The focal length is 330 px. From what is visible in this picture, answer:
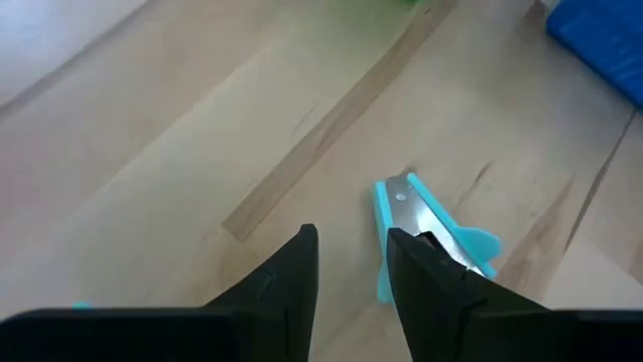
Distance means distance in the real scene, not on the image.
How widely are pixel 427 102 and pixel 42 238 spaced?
0.561 ft

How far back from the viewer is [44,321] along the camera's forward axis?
3.6 cm

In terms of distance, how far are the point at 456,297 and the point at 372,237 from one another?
0.253 ft

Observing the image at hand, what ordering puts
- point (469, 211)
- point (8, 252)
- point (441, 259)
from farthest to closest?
point (469, 211) > point (8, 252) > point (441, 259)

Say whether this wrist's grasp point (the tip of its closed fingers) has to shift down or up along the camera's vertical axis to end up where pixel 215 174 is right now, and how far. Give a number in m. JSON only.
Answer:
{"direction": "up", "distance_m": 0.023}

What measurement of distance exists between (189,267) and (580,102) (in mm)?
220

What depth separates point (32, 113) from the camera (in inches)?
4.92

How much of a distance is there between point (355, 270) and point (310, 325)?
4.9 cm

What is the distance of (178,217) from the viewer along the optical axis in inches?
4.98

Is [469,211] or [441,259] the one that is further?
[469,211]

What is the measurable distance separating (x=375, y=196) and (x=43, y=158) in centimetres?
13.0

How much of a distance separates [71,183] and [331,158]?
4.01 inches

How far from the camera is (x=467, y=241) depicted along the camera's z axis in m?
0.128

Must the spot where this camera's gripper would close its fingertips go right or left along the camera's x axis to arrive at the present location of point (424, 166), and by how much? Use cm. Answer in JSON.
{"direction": "right", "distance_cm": 3.7}

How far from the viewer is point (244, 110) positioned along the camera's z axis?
5.60 inches

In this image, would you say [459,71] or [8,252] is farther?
[459,71]

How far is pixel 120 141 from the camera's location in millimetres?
129

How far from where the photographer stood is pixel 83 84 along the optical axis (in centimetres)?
13.1

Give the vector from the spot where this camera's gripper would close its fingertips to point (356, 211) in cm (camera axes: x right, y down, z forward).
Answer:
(0.4, -0.7, 3.2)

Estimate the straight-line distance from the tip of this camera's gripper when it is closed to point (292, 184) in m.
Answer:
0.042

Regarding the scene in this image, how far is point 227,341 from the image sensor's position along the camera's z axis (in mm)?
37

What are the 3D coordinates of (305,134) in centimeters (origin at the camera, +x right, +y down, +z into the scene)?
(-0.8, -2.2, 14.5)

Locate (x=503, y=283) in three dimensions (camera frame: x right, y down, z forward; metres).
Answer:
(0.082, 0.045, 0.147)

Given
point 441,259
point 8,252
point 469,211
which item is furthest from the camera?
point 469,211

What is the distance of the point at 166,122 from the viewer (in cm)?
13.4

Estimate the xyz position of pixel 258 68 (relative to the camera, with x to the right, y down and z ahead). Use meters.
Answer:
(-0.030, -0.053, 0.148)
